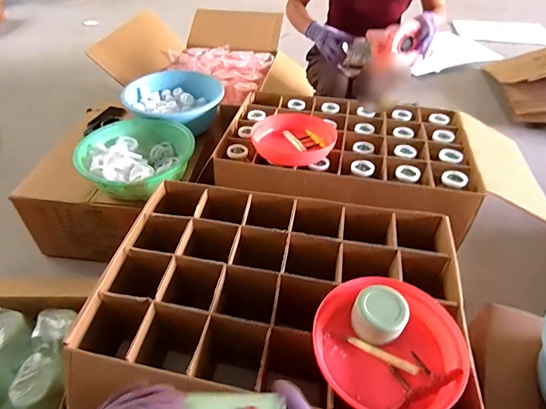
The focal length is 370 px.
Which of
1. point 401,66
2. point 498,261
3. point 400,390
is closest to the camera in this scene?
point 400,390

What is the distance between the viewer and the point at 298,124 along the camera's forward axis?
1.126 metres

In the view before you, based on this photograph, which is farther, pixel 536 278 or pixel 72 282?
pixel 536 278

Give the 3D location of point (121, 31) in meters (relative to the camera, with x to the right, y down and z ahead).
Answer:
(-0.655, -0.742, 1.581)

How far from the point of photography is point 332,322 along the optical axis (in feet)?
2.133

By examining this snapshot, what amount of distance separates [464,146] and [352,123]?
318 mm

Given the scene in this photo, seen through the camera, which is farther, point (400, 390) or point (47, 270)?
point (47, 270)

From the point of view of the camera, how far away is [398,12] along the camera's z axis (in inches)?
56.42

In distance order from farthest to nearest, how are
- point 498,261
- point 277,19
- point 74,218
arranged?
1. point 277,19
2. point 498,261
3. point 74,218

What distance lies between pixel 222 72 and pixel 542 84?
5.603 feet

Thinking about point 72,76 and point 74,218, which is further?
point 72,76

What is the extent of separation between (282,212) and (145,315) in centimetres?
40.8

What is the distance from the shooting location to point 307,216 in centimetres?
92.7

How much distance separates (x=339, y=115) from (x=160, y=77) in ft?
2.340

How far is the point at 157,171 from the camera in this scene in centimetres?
103.0

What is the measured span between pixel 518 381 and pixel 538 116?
173.6cm

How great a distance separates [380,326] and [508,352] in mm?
369

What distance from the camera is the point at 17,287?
1.076m

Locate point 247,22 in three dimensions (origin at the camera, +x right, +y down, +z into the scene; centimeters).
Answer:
(-14.4, -99.8, 208.0)

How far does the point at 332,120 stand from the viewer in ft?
3.941

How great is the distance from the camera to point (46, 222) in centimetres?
100.3

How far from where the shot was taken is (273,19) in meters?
2.082

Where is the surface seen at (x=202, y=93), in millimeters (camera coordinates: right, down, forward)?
(-272, -422, 1415)
